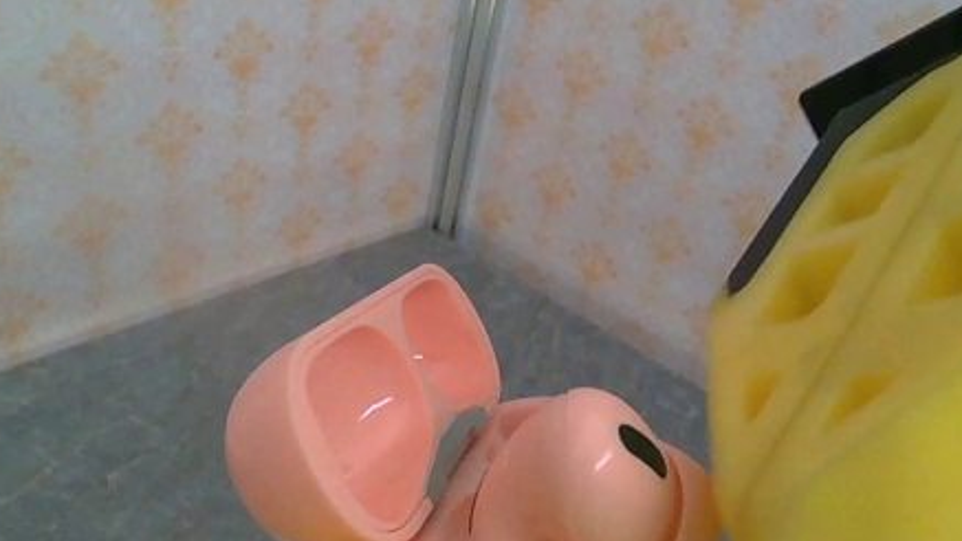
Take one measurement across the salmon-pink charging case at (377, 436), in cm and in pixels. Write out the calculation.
True size: about 2.1 cm
Endpoints: (314, 331), (426, 518)
Size in pixels = sqrt((426 - 314)^2 + (518 - 331)^2) = 218 px
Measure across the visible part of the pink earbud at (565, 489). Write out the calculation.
True size: about 2.1 cm
Endpoints: (472, 506), (698, 466)
Size in pixels = sqrt((698 - 472)^2 + (506 - 466)^2) = 230 px
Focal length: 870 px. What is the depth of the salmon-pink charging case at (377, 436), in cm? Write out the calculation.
Distance from the camera = focal length * true size / size in pixels = 870 * 2.1 / 218 = 8.4 cm
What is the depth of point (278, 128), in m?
0.792
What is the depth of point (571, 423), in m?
0.074
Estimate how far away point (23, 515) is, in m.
0.556
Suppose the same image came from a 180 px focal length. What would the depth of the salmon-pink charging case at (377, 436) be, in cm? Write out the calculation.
Distance from the camera = focal length * true size / size in pixels = 180 * 2.1 / 218 = 1.7 cm
